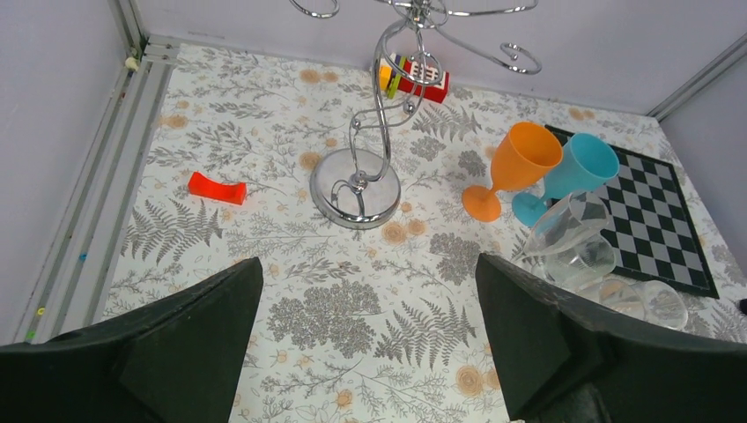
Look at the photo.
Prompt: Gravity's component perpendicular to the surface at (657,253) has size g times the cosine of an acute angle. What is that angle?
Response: 1 deg

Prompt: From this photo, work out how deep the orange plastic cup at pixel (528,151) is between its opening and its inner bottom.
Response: 16.4 centimetres

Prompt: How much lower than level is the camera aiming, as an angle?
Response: 57 deg

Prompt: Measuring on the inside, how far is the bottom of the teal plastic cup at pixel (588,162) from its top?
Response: 15.9 centimetres

